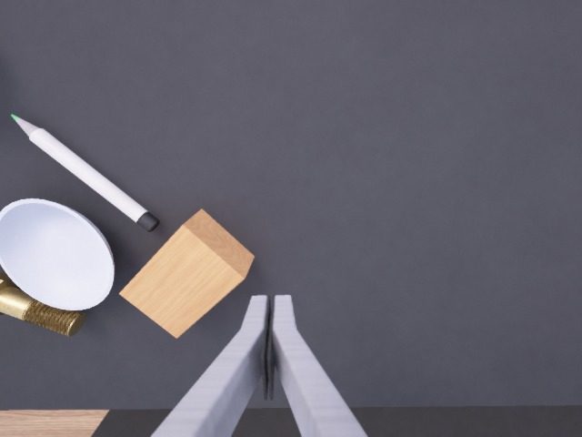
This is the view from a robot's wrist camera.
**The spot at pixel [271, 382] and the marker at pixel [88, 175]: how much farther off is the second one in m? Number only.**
0.094

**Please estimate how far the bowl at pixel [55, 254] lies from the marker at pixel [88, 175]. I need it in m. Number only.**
0.083

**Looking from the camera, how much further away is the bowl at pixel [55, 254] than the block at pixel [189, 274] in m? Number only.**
0.039

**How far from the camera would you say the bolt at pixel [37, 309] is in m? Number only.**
0.229

